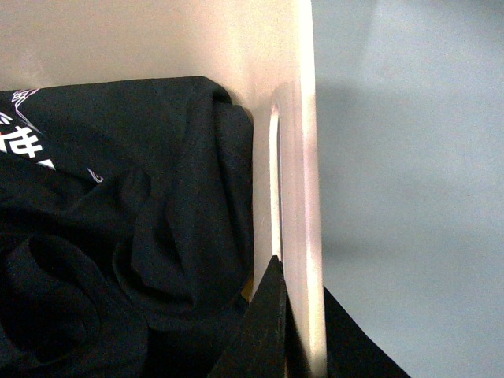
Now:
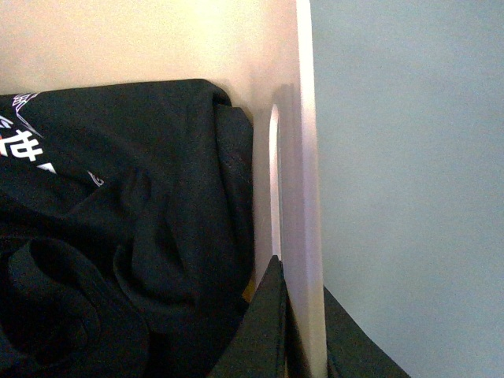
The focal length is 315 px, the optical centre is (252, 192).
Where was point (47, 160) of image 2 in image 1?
[47, 156]
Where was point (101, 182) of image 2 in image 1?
[100, 179]
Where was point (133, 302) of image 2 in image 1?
[133, 300]
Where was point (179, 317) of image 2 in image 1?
[180, 316]
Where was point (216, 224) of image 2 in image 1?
[218, 222]
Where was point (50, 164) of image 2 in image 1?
[49, 161]
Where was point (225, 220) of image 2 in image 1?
[227, 218]
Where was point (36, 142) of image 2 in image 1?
[36, 139]
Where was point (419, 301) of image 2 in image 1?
[420, 301]
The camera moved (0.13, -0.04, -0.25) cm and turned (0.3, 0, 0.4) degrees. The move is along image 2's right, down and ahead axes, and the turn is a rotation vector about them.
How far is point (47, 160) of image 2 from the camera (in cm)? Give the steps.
In image 1: (47, 156)
Lens distortion: small
Without the rotation = (47, 156) rotated by (-0.3, 0, -0.4) degrees = (47, 159)
Shift in y = 159 − 160 = -1 px, too small to triangulate
Depth ≈ 22.7 cm
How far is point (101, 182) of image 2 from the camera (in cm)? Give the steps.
In image 1: (100, 179)
Lens distortion: small
Without the rotation = (100, 179) rotated by (-0.3, 0, -0.4) degrees = (100, 182)
Shift in x = 100 − 101 = -1 px, too small to triangulate
Depth ≈ 22.9 cm
